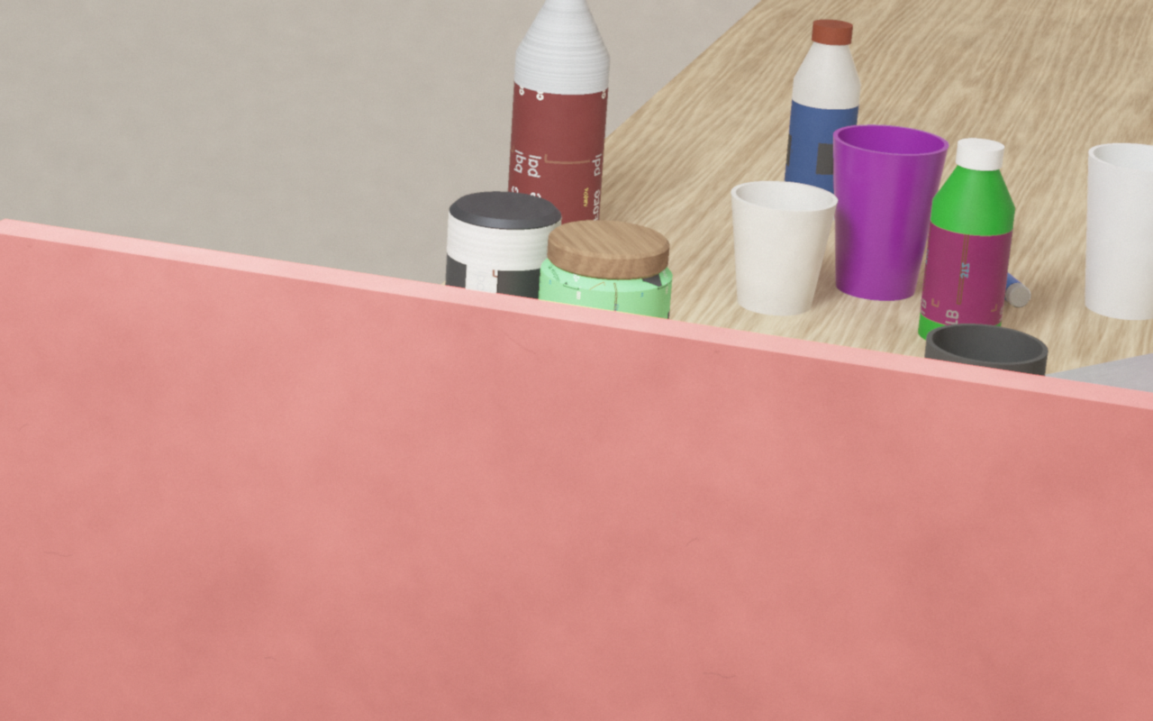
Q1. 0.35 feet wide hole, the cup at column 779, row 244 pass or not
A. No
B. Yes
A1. B

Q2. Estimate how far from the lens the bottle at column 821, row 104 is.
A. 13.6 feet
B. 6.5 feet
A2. B

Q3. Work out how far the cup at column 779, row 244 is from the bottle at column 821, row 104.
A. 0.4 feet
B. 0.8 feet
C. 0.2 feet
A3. B

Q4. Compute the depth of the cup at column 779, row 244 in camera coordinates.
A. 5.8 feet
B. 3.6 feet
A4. A

